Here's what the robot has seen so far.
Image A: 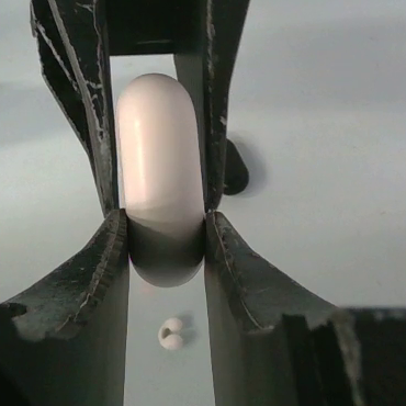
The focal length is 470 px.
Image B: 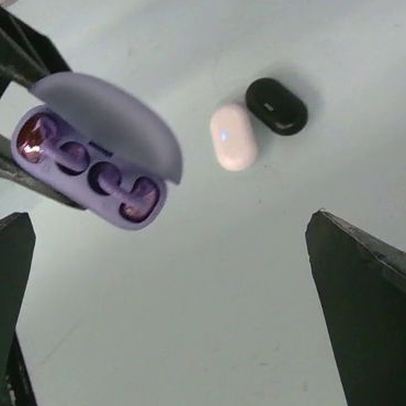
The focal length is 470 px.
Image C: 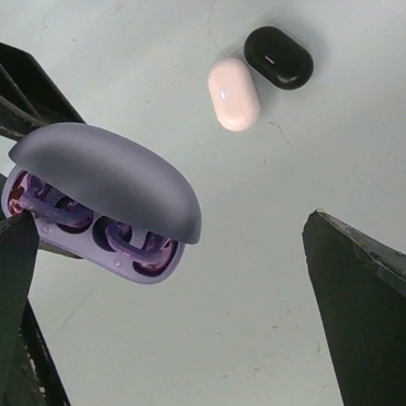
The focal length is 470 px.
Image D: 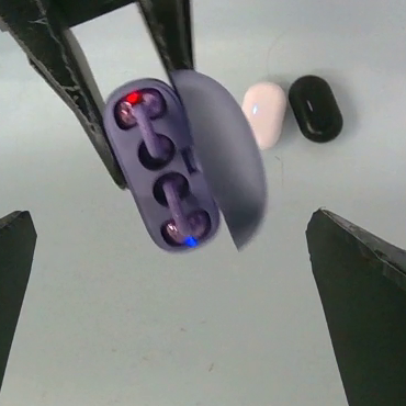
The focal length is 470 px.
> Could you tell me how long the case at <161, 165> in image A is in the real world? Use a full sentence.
Lengthwise, the case at <161, 165> in image A comes in at around 6.5 cm.
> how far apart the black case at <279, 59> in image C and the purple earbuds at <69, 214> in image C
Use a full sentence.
As the crow flies, the black case at <279, 59> in image C to the purple earbuds at <69, 214> in image C is 30.1 cm.
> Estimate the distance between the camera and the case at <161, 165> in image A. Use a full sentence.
The case at <161, 165> in image A lies at roughly 13.5 cm from the camera.
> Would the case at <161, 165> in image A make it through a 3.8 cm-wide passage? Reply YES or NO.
YES
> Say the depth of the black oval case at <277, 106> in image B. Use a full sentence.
From the lens, the black oval case at <277, 106> in image B is about 43.9 cm away.
